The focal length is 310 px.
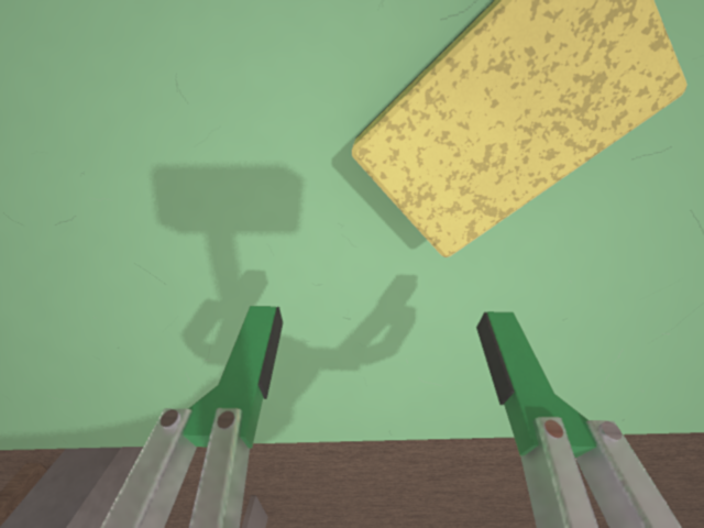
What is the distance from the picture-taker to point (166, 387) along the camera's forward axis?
244 millimetres

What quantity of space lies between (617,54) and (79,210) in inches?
9.81

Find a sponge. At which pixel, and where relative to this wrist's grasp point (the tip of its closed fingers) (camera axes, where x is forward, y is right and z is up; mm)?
(517, 110), offset (-6, 48, 74)

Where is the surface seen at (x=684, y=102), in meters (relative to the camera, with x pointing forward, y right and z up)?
(0.133, 0.141, 0.068)

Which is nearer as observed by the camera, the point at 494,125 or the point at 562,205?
the point at 494,125

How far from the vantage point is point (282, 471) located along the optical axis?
1.909 meters

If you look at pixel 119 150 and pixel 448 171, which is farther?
pixel 119 150

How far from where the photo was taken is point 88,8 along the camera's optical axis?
0.127 meters

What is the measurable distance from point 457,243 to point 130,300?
20.3 centimetres

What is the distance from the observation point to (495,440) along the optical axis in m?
1.645

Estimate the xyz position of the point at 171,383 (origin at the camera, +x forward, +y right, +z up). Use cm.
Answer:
(24.2, -13.9, -9.2)

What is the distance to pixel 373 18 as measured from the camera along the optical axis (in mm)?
124

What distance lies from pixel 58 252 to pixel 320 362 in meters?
0.174

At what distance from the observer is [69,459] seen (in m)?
1.136

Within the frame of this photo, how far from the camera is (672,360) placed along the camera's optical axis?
0.668 feet

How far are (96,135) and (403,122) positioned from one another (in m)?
0.148

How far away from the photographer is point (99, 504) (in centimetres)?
105.0

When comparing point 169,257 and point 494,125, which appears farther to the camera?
point 169,257
